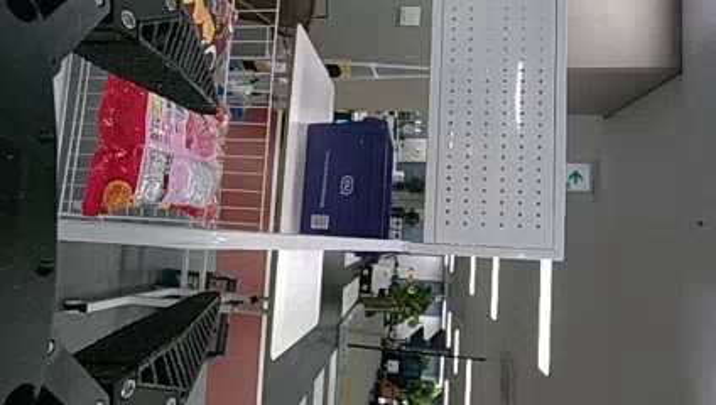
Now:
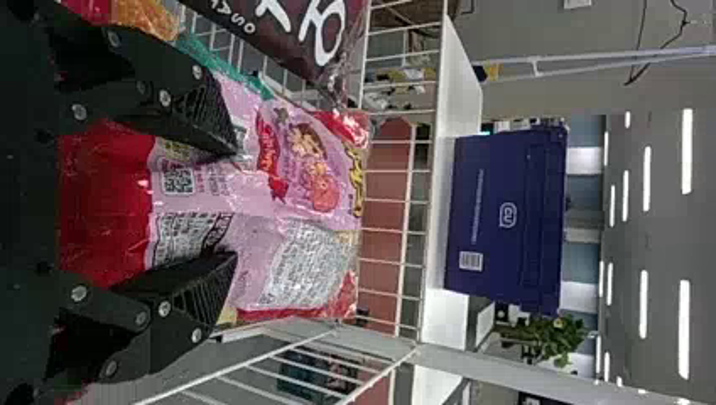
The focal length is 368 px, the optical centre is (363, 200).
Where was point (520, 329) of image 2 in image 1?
[381, 299]
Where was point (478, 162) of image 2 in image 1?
[325, 144]
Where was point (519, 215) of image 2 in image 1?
[355, 185]
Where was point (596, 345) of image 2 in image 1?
[442, 307]
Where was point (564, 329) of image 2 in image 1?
[416, 295]
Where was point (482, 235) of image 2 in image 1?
[328, 201]
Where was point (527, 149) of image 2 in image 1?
[360, 136]
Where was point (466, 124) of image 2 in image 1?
[318, 113]
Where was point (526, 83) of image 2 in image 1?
[371, 82]
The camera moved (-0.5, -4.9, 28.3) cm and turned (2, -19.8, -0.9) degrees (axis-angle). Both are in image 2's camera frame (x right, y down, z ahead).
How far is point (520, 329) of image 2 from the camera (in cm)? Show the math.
Match in image 1: (381, 299)
Lens distortion: small
Without the rotation = (381, 299) rotated by (-2, 19.8, 0.9) degrees = (515, 323)
Parallax in y = 323 - 329 = -6 px, too small to triangulate
Depth ~ 774.4 cm
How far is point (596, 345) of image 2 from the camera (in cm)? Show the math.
Match in image 1: (442, 307)
Lens distortion: small
Without the rotation = (442, 307) rotated by (-2, 19.8, 0.9) degrees = (592, 341)
Parallax in x = 592 - 596 = -4 px, too small to triangulate
Depth ~ 819.5 cm
